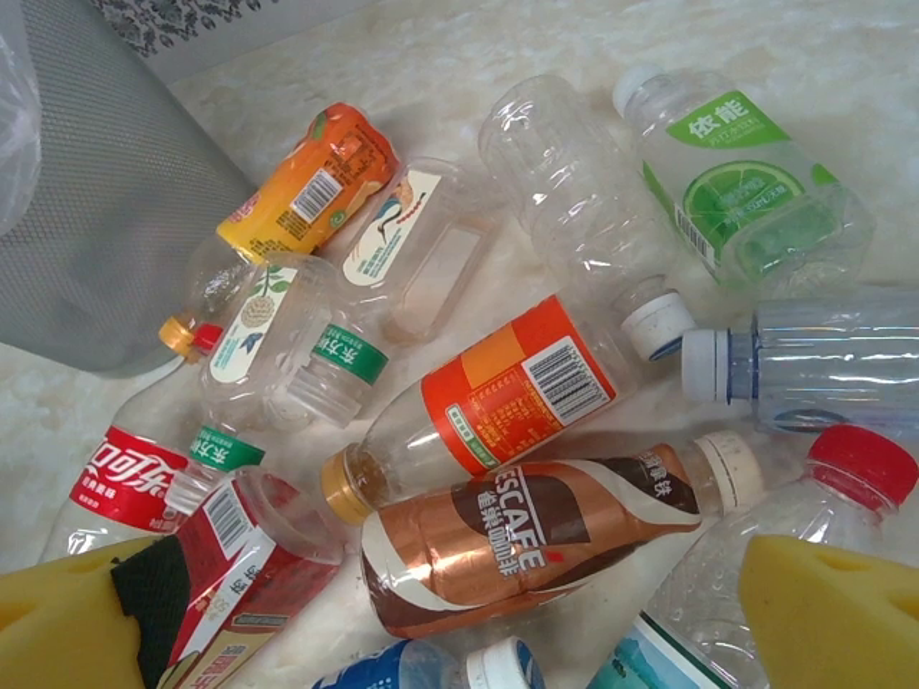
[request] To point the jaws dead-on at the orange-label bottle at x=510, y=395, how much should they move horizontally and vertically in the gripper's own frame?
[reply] Right: 0.9 in and down: 2.0 in.
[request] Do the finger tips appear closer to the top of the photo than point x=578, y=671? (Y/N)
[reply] Y.
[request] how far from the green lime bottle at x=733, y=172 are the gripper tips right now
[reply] 9.0 in.
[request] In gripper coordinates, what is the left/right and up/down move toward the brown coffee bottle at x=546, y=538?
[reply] Right: 1.3 in and down: 3.5 in.
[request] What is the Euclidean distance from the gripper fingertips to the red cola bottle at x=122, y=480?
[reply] 11.6 in.
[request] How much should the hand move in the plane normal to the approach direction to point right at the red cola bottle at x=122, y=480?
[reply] Left: 7.5 in and down: 5.2 in.
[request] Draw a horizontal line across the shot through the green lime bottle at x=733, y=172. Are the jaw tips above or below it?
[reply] Below.
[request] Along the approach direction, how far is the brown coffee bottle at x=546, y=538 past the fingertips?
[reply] 3.8 in.
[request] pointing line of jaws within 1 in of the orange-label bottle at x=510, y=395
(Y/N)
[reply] N.
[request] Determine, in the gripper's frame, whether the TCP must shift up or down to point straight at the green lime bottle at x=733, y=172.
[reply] Up.
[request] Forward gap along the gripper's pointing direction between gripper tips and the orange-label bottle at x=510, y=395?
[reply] 5.6 in.
